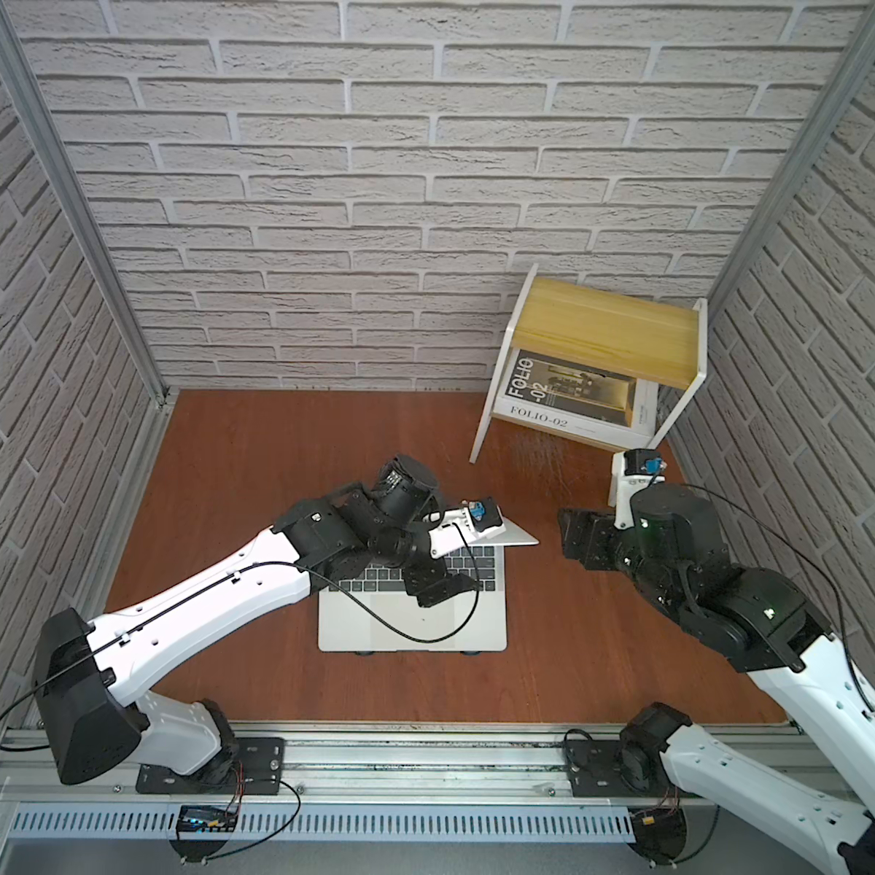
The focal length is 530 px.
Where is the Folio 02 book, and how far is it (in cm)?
(543, 388), 96.2 cm
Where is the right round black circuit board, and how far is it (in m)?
(656, 830), 0.726 m
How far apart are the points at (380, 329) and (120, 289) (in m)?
0.521
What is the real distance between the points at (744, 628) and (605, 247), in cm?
76.1
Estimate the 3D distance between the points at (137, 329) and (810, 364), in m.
1.231
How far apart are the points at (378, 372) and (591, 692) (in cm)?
76.1
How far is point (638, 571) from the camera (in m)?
0.552
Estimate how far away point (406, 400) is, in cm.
122.3
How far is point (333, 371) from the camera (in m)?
1.225
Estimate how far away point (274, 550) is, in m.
0.488
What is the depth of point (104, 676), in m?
0.402
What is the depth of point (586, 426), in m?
0.917
